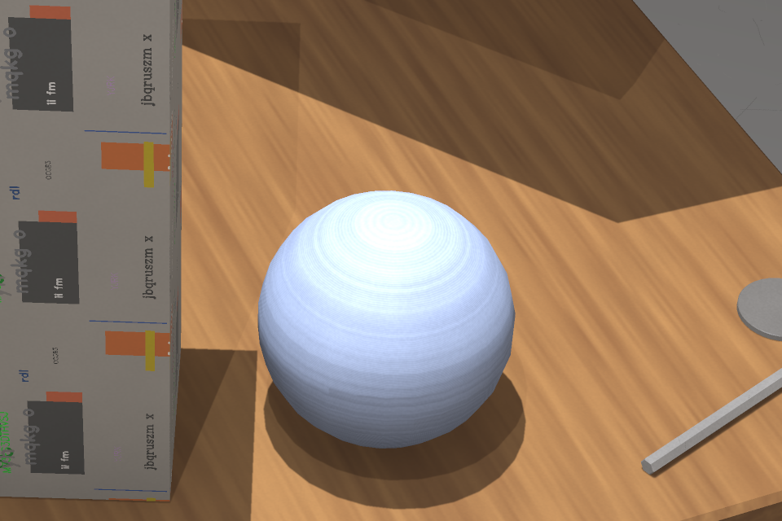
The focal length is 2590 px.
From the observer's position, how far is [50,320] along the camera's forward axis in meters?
0.622

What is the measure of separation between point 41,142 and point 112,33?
0.115 feet

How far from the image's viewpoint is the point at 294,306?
0.648 m

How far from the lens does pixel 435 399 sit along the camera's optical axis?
648mm

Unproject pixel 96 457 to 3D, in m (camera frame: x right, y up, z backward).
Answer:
(-0.074, -0.050, -0.653)

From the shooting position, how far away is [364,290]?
640mm

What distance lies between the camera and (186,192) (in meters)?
0.759

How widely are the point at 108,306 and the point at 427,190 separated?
0.555ft

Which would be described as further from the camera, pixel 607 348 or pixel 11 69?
pixel 607 348

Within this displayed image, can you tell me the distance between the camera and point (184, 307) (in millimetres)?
721

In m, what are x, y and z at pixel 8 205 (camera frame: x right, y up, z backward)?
(-0.088, 0.013, -0.599)

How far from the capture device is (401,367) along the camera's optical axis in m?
0.641

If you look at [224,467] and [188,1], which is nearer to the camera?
[224,467]

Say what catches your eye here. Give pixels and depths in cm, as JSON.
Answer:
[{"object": "ball", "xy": [386, 319], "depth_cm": 63.9}]

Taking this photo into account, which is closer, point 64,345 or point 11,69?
point 11,69

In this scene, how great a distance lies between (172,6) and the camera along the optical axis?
0.575 metres

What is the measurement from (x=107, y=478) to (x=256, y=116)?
0.167 meters

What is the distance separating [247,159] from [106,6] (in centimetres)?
21.2
